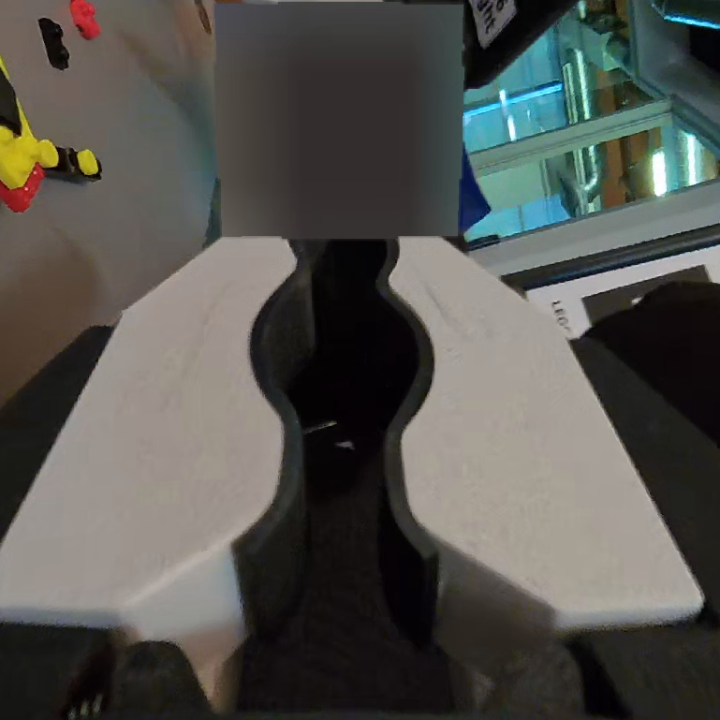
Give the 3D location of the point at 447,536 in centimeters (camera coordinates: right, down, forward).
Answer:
(0.8, 1.6, 7.3)

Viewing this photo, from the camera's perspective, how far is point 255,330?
0.313 feet

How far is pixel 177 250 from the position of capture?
1.091ft

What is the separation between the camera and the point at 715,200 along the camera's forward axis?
312.2 cm

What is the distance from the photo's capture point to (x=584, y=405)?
0.283ft

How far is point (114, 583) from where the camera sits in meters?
0.07

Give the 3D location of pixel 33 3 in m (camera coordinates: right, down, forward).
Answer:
(-0.111, -0.122, 0.240)

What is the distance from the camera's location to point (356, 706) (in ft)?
0.69

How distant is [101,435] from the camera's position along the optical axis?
8.2cm

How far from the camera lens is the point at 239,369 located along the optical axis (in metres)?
0.09

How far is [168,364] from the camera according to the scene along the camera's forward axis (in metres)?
0.09
